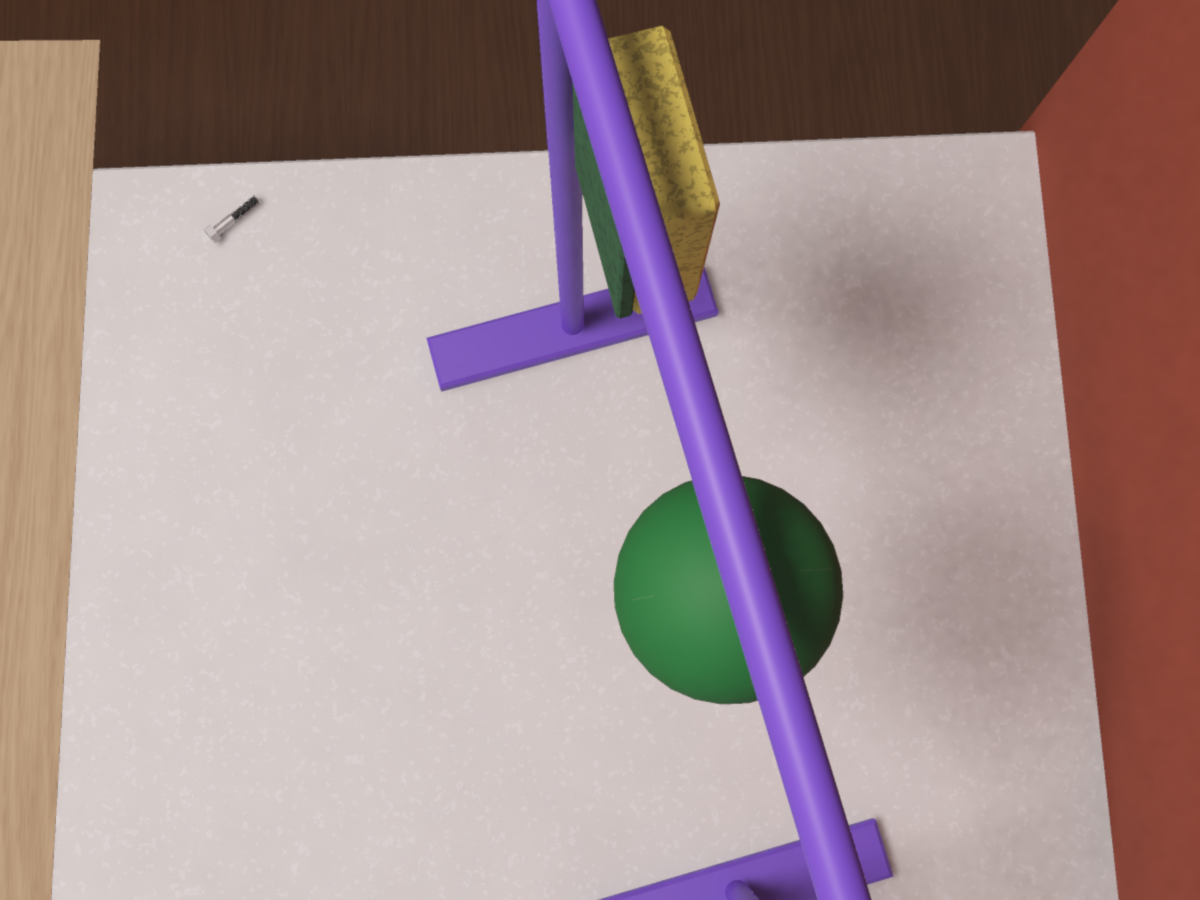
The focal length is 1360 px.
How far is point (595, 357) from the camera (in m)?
0.76
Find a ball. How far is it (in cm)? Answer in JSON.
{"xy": [692, 600], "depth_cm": 36.6}
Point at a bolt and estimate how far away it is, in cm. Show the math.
Position in the image: (230, 220)
Edge pixels: (209, 236), (257, 198)
Apparent span = √((257 − 209)² + (236 − 198)²) = 61 px
True span ≈ 3.4 cm
Depth = focal length × true span ÷ apparent span = 1360 × 3.4 ÷ 61 = 75.8 cm
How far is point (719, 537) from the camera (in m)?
0.34
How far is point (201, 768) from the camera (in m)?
0.72
